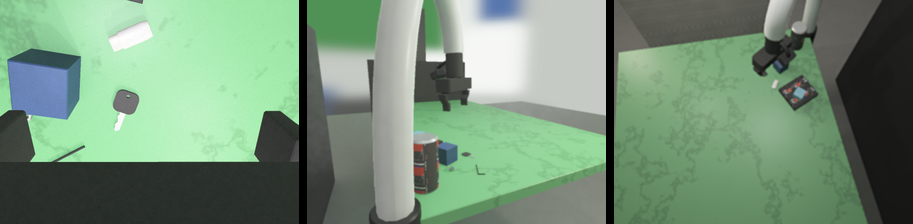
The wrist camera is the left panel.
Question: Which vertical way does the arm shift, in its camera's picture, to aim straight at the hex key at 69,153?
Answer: down

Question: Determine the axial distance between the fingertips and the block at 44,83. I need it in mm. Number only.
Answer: 97

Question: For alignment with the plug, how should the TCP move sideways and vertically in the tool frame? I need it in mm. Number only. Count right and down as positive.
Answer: -14, -30

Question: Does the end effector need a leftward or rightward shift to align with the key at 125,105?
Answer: left

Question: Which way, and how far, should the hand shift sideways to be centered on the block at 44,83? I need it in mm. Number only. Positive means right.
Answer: -87

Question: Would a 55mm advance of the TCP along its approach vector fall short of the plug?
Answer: yes

